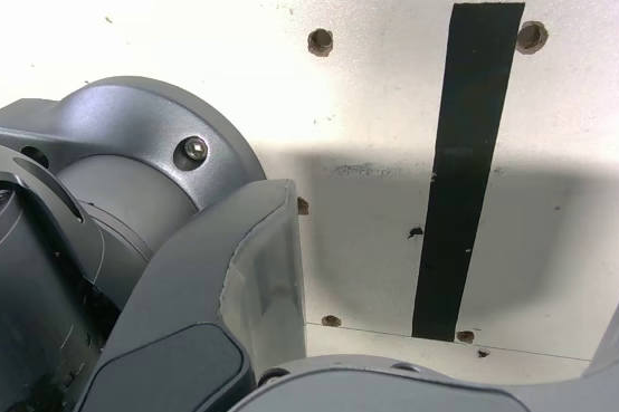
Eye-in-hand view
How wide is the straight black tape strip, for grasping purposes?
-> 20 mm.
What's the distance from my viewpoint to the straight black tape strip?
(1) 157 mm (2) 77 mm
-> 1
